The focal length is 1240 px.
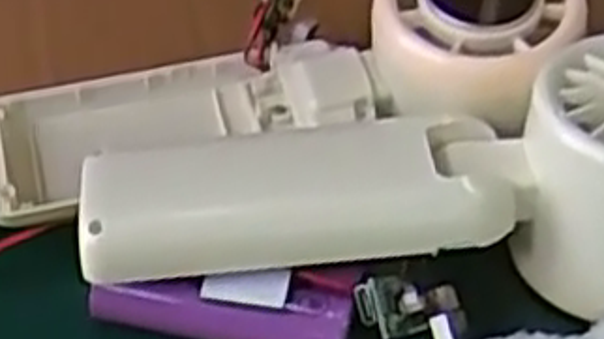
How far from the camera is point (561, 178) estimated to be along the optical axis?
30.4 cm

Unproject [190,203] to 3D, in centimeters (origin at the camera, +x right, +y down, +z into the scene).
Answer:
(-2.7, 0.8, 30.1)

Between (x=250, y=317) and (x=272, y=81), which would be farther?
(x=272, y=81)

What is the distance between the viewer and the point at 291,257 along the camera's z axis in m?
0.300

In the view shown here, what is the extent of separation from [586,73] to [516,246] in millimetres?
48

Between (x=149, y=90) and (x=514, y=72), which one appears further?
(x=149, y=90)

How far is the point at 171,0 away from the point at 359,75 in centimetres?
13.4

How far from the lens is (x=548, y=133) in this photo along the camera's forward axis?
30.5cm

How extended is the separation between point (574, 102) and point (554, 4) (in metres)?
0.042

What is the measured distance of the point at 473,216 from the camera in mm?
300

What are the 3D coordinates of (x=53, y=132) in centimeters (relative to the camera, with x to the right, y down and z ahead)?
(-7.2, -1.1, 35.4)

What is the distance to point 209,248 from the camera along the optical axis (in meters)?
0.296

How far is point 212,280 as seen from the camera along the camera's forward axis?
0.301 meters

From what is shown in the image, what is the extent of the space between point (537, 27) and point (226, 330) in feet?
0.383

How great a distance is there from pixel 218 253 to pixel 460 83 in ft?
0.263

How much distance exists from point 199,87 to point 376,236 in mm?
86

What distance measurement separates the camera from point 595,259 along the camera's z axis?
1.019 feet

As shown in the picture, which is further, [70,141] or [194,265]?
[70,141]

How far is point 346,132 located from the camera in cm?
32.2

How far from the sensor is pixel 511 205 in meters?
0.306

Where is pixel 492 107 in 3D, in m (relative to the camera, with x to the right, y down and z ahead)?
(0.049, -0.016, 0.323)
